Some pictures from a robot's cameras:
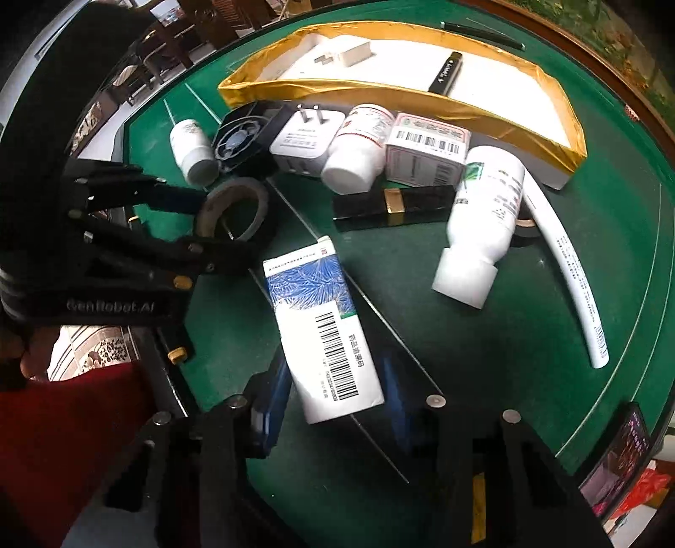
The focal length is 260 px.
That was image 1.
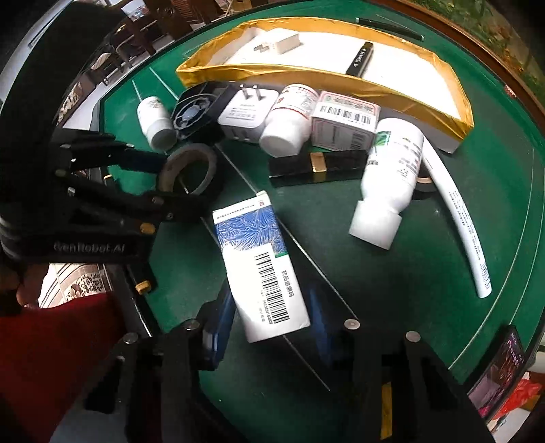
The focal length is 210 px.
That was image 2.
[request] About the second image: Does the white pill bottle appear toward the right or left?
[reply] right
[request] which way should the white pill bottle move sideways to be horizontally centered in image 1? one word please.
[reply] left
